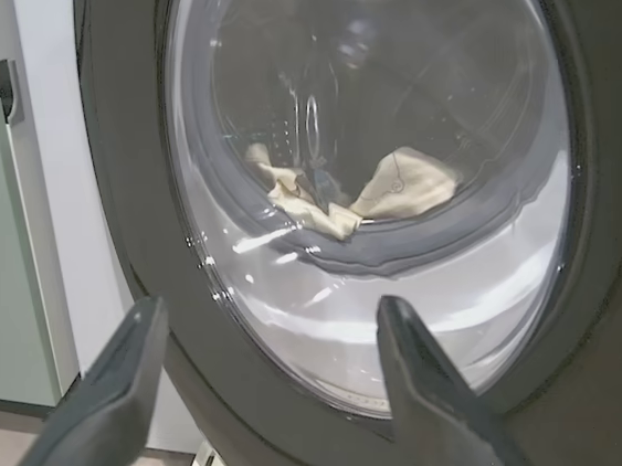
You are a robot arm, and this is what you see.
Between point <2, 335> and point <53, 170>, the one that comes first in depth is point <53, 170>.
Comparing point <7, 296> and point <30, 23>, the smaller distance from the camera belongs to point <30, 23>.
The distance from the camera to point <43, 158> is 18.8 inches.
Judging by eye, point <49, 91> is 17.6 inches from the camera.
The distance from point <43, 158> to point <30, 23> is 4.7 inches.
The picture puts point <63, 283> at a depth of 21.8 inches.
